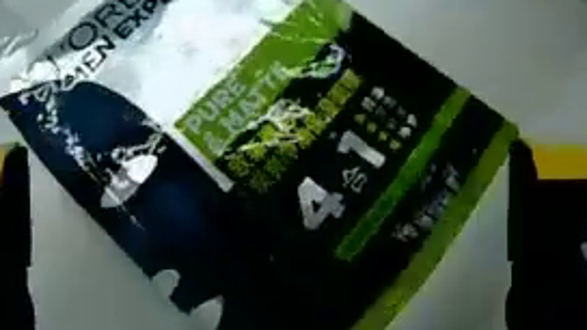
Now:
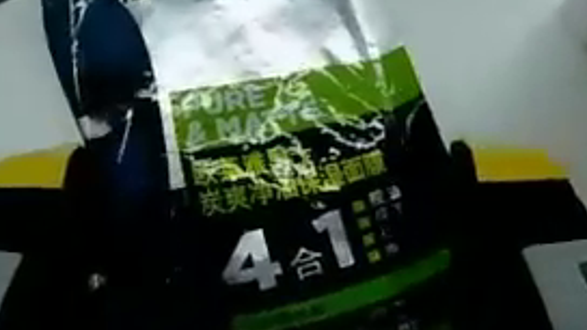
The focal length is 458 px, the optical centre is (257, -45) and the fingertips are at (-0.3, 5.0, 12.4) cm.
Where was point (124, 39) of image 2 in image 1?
[106, 107]
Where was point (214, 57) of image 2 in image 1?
[186, 75]
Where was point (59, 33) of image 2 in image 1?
[42, 139]
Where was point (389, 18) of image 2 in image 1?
out of view
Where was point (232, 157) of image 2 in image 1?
[250, 140]
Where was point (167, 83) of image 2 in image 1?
[166, 118]
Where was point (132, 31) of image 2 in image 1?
[109, 96]
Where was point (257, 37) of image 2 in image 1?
[205, 41]
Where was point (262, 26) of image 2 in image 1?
[203, 31]
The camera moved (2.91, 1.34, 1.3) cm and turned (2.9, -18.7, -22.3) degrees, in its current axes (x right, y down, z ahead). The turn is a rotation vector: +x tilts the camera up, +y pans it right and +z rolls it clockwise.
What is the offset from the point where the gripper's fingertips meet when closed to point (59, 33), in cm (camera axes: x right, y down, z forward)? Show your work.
Match in image 1: (42, 139)
Lens distortion: too large to triangulate
Depth by eye ≈ 14.3 cm
Right of the camera ≈ -6.7 cm
Down from the camera ≈ 2.6 cm
Offset = (right, down, depth) - fingertips = (-6.7, 2.6, 14.3) - (-0.3, 5.0, 12.4) = (-6.4, -2.4, 1.9) cm
Between the fingers? no
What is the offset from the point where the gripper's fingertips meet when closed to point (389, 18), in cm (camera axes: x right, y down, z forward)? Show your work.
Match in image 1: out of view, so can't triangulate
Depth by eye ≈ 14.8 cm
Right of the camera = (x - centre x) × depth / focal length = (389 - 257) × 14.8 / 458 = 4.3 cm
Down from the camera = (y - centre y) × depth / focal length = (18 - (-45)) × 14.8 / 458 = 2.0 cm
Offset = (right, down, depth) - fingertips = (4.3, 2.0, 14.8) - (-0.3, 5.0, 12.4) = (4.6, -3.0, 2.4) cm
Between the fingers? no
